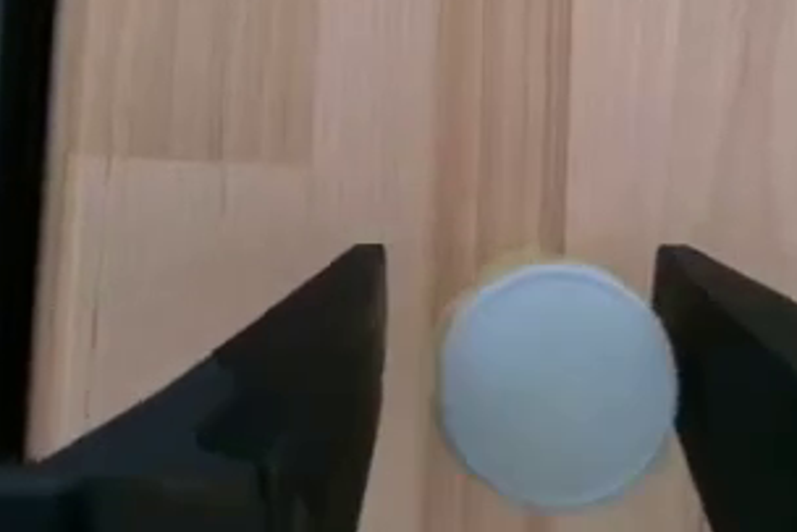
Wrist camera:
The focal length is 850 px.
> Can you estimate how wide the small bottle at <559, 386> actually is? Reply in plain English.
For the small bottle at <559, 386>, the width is 1.0in.
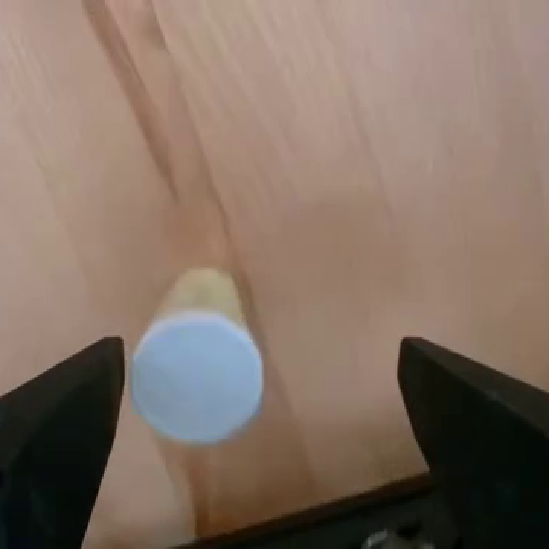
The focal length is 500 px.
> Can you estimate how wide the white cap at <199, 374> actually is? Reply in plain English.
For the white cap at <199, 374>, the width is 1.0in.
